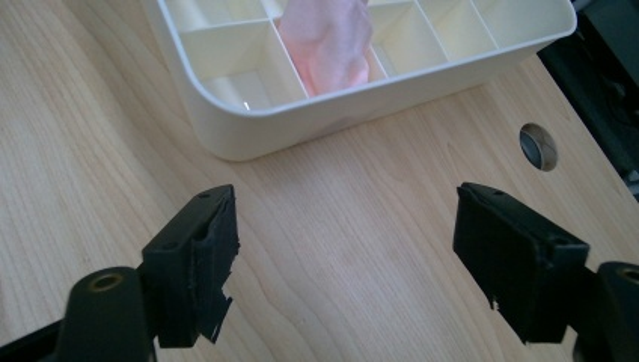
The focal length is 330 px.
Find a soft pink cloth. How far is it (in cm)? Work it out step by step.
Pixel: (324, 26)
Opposite edges: (287, 47), (368, 47)
Size in the image = 368 − 287 = 81 px
True size ≈ 4.7 cm
Depth = focal length × true size / size in the image = 330 × 4.7 / 81 = 19.1 cm
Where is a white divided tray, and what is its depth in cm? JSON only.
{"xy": [454, 47], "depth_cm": 28.0}
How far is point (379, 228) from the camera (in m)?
0.23
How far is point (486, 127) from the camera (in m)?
0.29
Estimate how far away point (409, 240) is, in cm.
23.3
